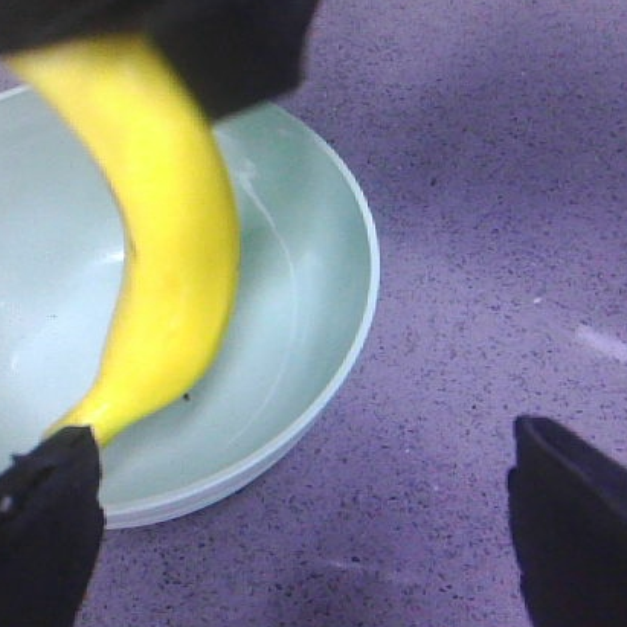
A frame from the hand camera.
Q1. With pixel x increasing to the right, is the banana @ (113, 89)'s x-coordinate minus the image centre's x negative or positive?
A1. Negative.

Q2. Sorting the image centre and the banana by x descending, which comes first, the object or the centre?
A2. The centre.

